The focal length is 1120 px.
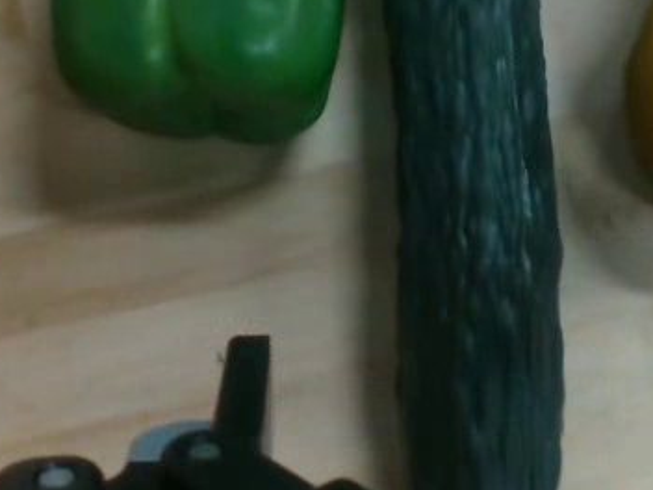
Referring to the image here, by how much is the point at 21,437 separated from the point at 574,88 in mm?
152

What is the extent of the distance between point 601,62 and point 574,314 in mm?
61

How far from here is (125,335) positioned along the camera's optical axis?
0.860 feet

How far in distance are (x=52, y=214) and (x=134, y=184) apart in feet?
0.067

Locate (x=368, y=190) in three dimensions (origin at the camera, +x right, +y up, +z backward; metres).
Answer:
(0.010, 0.013, -0.265)

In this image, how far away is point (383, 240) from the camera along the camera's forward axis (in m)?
0.263

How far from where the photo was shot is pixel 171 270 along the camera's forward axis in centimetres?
26.4

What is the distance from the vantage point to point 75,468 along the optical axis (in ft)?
0.411

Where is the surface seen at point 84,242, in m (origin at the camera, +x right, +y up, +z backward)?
(-0.057, 0.001, -0.266)

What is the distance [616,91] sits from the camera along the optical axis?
0.871 ft

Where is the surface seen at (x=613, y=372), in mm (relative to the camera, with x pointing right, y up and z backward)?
(64, -28, -255)

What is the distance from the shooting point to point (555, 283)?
9.11 inches

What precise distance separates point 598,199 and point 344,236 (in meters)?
0.060

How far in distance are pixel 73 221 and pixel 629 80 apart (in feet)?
0.430

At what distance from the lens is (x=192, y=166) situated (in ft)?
0.878

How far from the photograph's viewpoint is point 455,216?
0.227 metres

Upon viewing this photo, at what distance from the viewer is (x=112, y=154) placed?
0.883 ft

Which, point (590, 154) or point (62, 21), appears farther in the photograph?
point (590, 154)

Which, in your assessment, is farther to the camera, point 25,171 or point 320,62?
point 25,171

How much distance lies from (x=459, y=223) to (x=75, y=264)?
95 mm

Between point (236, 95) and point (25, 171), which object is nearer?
point (236, 95)
